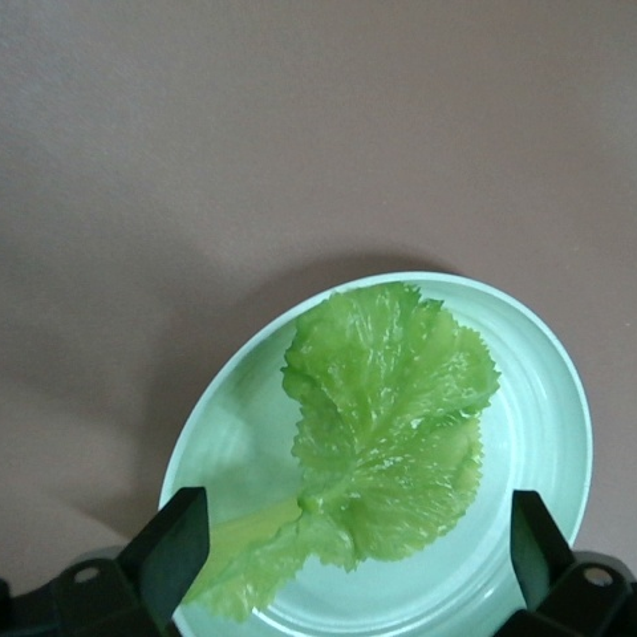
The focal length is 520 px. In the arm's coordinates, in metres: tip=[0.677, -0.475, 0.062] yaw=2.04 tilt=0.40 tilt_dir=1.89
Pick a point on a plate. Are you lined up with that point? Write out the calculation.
Plate: at (450, 589)
Going straight down, the gripper lands at: (320, 463)
Gap right in the picture ≈ 0.067 m
Gap up in the picture ≈ -0.085 m
Picture right, in the arm's axes = (cos(yaw), sin(yaw)) = (cos(2.04), sin(2.04)) = (-0.452, 0.892)
Picture up, in the arm's axes = (-sin(yaw), cos(yaw)) = (-0.892, -0.452)
Move = gap right × picture right + gap up × picture up = 0.067 × (-0.452, 0.892) + (-0.085) × (-0.892, -0.452) = (0.046, 0.098) m
Target = tip + move = (0.677, -0.475) + (0.046, 0.098) = (0.723, -0.377) m
Length of the move = √(0.046² + 0.098²) = 0.108 m
Lined up (within 0.02 m)? 0.108 ≥ 0.02, so no
